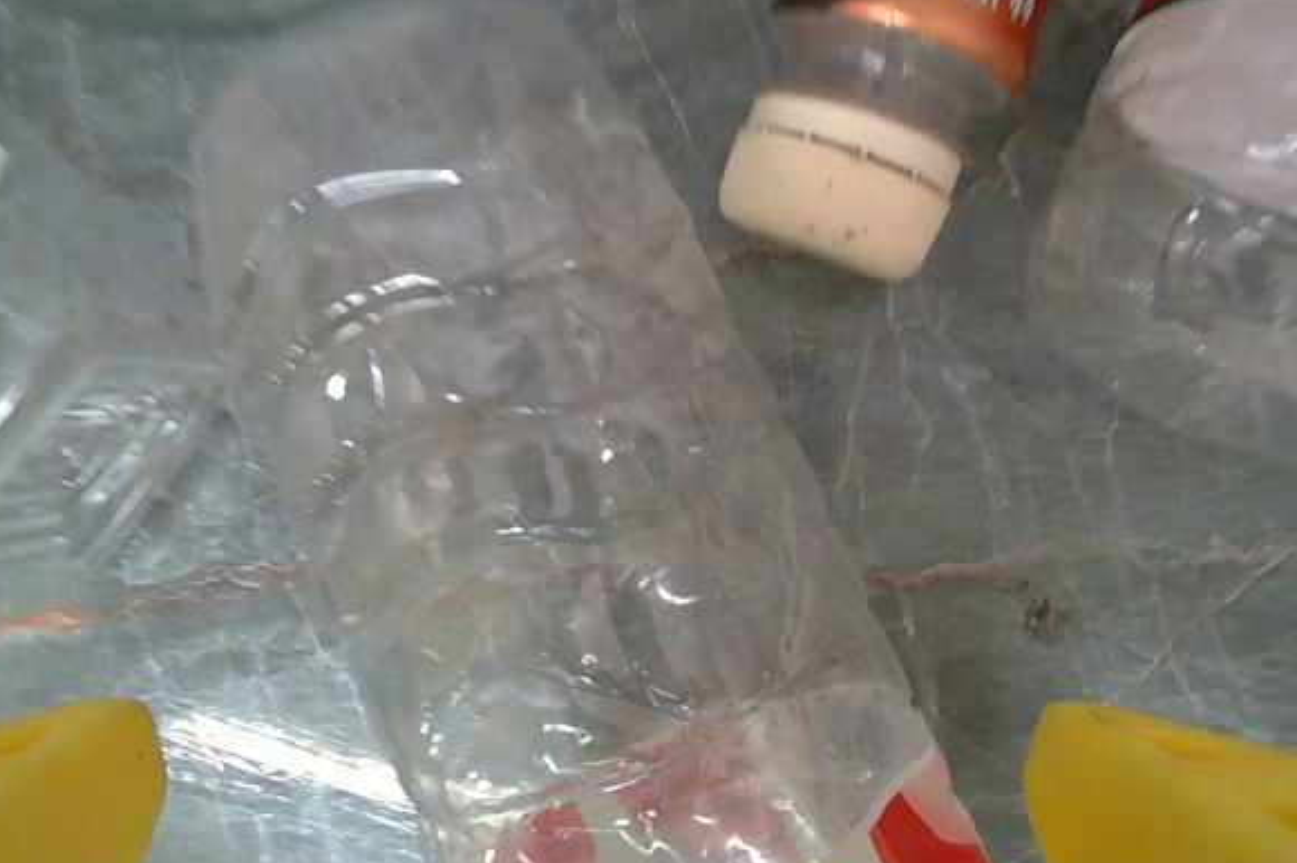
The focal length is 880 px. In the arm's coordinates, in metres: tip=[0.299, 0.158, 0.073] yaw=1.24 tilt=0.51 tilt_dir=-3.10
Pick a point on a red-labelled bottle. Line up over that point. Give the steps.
Red-labelled bottle: pixel (1186, 220)
Where the gripper would land: (661, 622)
Offset right in the picture ≈ 0.064 m
Offset up in the picture ≈ 0.057 m
Picture right, in the arm's axes = (cos(yaw), sin(yaw)) = (cos(1.24), sin(1.24)) = (0.325, 0.946)
Picture up, in the arm's axes = (-sin(yaw), cos(yaw)) = (-0.946, 0.325)
Move = offset right * picture right + offset up * picture up = 0.064 * (0.325, 0.946) + 0.057 * (-0.946, 0.325) = (-0.033, 0.079) m
Goal = tip + move = (0.299, 0.158) + (-0.033, 0.079) = (0.266, 0.237) m
Length of the move = sqrt((-0.033)^2 + 0.079^2) = 0.086 m
Lined up before the move (within 0.02 m)? 0.086 >= 0.02, so no
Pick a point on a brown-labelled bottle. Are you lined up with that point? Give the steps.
Brown-labelled bottle: pixel (884, 86)
Where the gripper would land: (661, 622)
Offset right in the picture ≈ 0.033 m
Offset up in the picture ≈ 0.079 m
Picture right, in the arm's axes = (cos(yaw), sin(yaw)) = (cos(1.24), sin(1.24)) = (0.325, 0.946)
Picture up, in the arm's axes = (-sin(yaw), cos(yaw)) = (-0.946, 0.325)
Move = offset right * picture right + offset up * picture up = 0.033 * (0.325, 0.946) + 0.079 * (-0.946, 0.325) = (-0.064, 0.057) m
Goal = tip + move = (0.299, 0.158) + (-0.064, 0.057) = (0.235, 0.215) m
Length of the move = sqrt((-0.064)^2 + 0.057^2) = 0.086 m
Lined up (within 0.02 m)? 0.086 >= 0.02, so no
